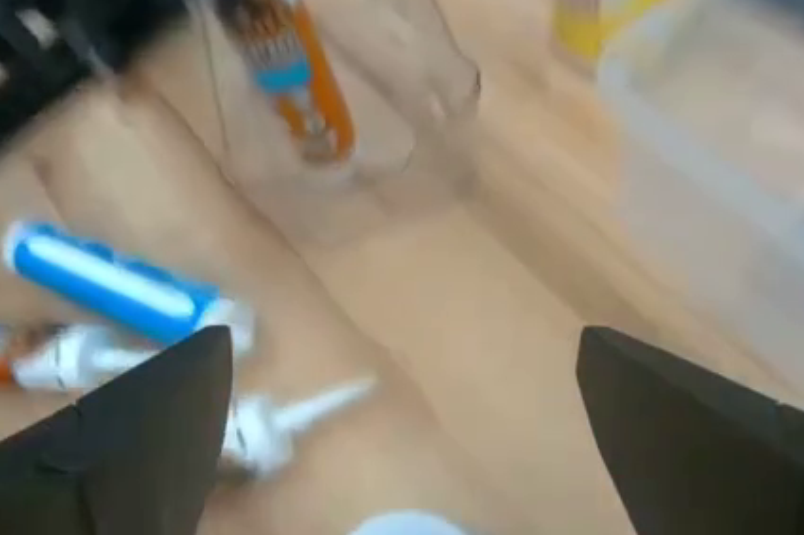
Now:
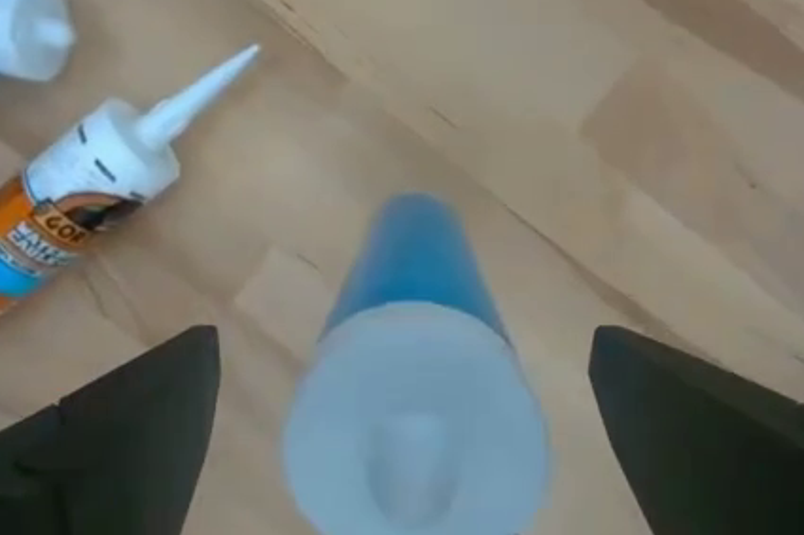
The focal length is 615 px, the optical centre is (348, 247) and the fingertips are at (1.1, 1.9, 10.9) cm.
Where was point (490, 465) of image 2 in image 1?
out of view
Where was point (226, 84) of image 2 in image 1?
[346, 402]
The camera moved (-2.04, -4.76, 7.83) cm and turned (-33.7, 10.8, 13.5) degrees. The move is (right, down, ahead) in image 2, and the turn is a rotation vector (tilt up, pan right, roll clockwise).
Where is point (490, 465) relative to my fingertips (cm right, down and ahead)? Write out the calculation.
Match in image 1: out of view, so can't triangulate
Depth ≈ 10.2 cm
Right of the camera = (x - centre x) · depth / focal length = (490 - 348) · 10.2 / 615 = 2.4 cm
Down from the camera = (y - centre y) · depth / focal length = (465 - 247) · 10.2 / 615 = 3.6 cm
From the fingertips = (right, down, depth) - fingertips = (2.4, 3.6, 10.2) - (1.1, 1.9, 10.9) = (1.3, 1.7, -0.7) cm
Between the fingers? maybe
